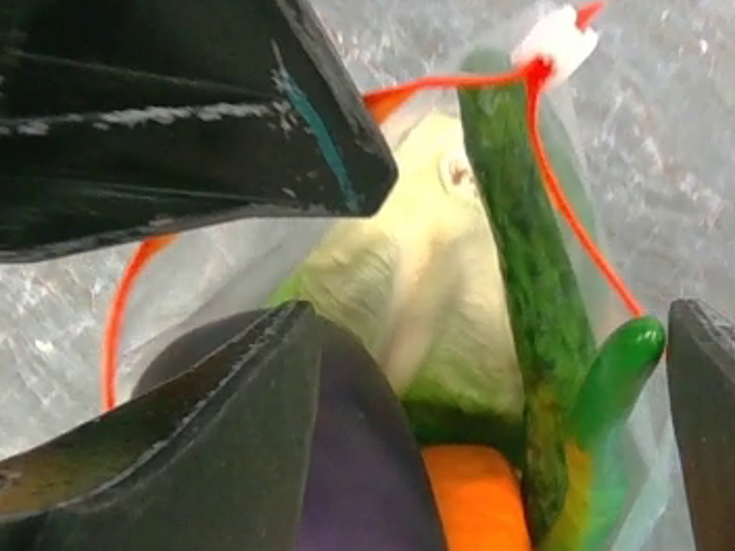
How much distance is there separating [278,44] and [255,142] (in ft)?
0.062

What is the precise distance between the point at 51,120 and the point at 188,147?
2.1 cm

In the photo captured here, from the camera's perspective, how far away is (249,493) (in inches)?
4.41

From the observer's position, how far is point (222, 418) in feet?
0.333

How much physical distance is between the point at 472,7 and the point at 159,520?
417 mm

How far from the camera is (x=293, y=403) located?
0.133 metres

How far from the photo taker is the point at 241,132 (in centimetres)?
14.9

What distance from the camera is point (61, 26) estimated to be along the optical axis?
0.126 m

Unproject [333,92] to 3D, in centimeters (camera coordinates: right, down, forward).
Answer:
(-0.5, -3.0, 14.8)

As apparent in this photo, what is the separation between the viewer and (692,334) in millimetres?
126

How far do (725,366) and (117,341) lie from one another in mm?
346

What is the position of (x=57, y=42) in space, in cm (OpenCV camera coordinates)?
(-4.1, -3.2, 12.7)

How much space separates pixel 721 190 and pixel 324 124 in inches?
13.25

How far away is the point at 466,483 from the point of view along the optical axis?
275mm

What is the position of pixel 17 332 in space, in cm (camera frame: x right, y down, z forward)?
(-14.9, 2.4, 42.1)

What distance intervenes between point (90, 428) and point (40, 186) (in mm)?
53

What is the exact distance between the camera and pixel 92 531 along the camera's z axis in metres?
0.072

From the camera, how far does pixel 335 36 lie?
18.03 inches
